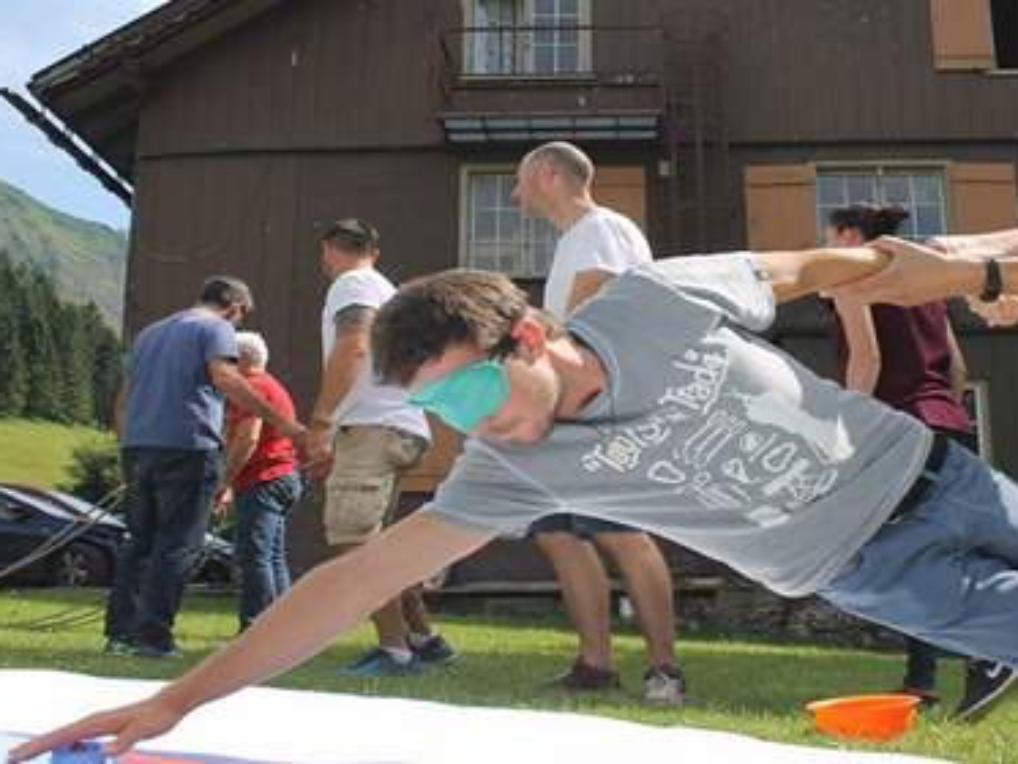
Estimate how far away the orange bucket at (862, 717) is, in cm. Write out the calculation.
Opposite edges: (806, 708), (918, 708)
Real size ≈ 29.5 cm
Size in pixels = 918 - 806 = 112 px
Focal length ≈ 1280 px
Depth = focal length × real size / size in pixels = 1280 × 29.5 / 112 = 337.1 cm
